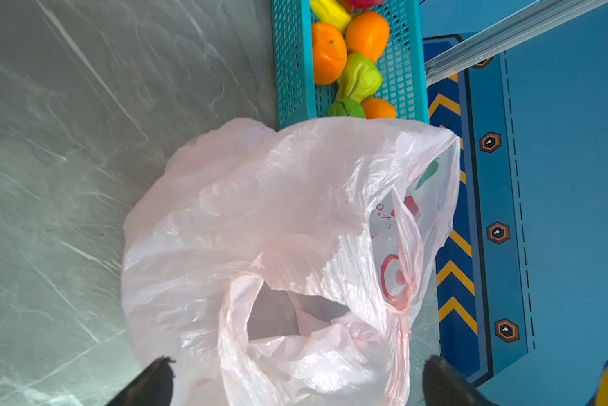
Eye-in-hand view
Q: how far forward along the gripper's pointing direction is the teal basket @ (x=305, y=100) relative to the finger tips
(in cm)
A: 24.4
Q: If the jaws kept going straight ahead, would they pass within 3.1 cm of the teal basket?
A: no
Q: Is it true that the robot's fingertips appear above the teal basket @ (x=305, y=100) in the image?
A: no
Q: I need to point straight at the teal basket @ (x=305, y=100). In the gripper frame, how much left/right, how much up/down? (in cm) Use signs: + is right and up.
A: [1.0, 6.0]
